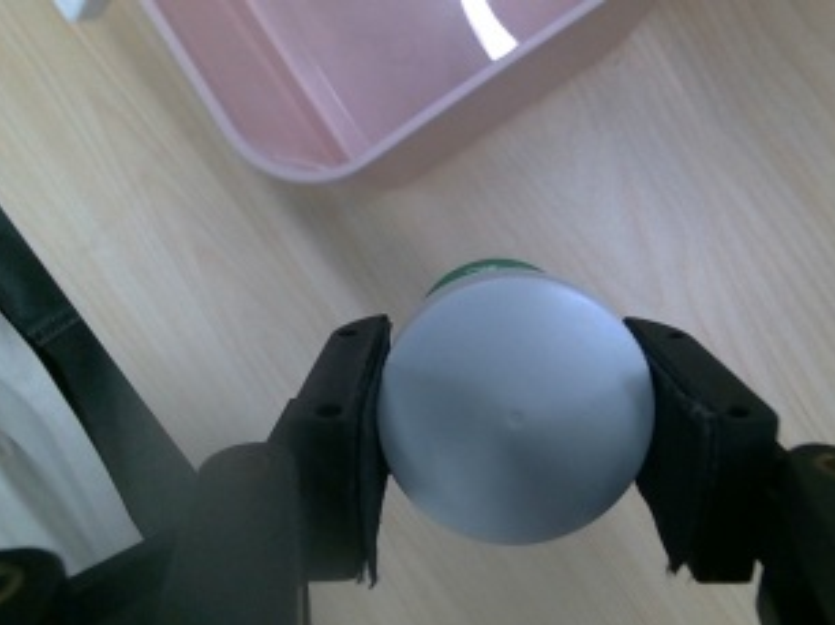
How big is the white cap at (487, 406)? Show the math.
Real span ~ 4.0 cm
Opposite edges: (380, 406), (653, 406)
Span in pixels = 653 - 380 = 273 px
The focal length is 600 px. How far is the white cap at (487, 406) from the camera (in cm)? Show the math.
Distance from the camera = focal length * real span / span in pixels = 600 * 4.0 / 273 = 8.8 cm
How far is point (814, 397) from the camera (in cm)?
28.4
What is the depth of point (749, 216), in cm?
27.1
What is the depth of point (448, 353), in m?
0.084
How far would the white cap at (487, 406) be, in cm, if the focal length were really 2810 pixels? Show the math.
Distance from the camera = focal length * real span / span in pixels = 2810 * 4.0 / 273 = 41.2 cm
